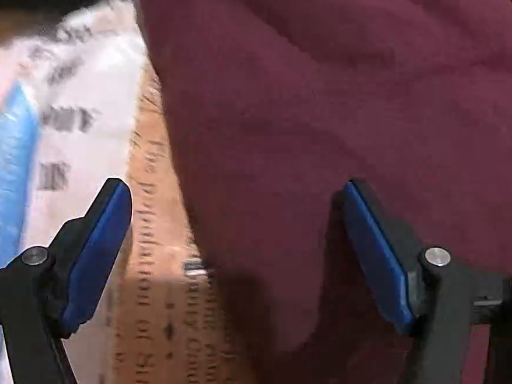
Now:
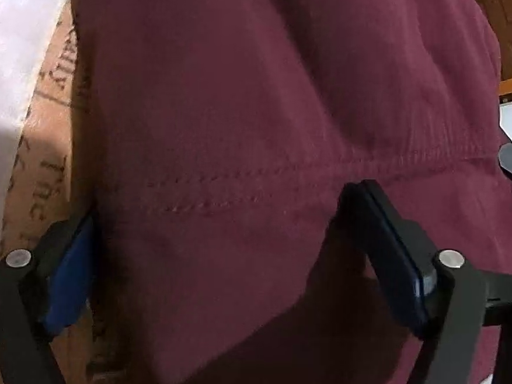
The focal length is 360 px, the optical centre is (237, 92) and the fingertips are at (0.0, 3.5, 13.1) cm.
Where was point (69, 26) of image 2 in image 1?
[151, 70]
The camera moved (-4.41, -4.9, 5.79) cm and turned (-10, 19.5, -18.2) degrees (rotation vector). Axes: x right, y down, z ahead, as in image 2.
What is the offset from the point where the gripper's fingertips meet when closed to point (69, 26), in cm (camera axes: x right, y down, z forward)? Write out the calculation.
In image 1: (151, 70)
Lens distortion: noticeable, but triangulation still works here
With the camera's turn undone = (151, 70) rotated by (10, -19.5, 18.2) degrees = (25, -56)
Shift in y = -56 - 26 = -82 px
Pixels from centre = -56 - 92 = -148 px
Depth = (focal length × move down - pixels from centre × move ahead) / shift = (360 × (-4.9) - (-148) × 5.79) / (-82) = (-1764 - (-856.92)) / (-82) = -907.08 / (-82) = 11.1 cm
Right of the camera ≈ -5.7 cm
Down from the camera ≈ -2.2 cm
From the fingertips = (right, down, depth) - fingertips = (-5.7, -2.2, 11.1) - (0.0, 3.5, 13.1) = (-5.7, -5.7, -2.0) cm
Would the fingertips close on that exact spot? no
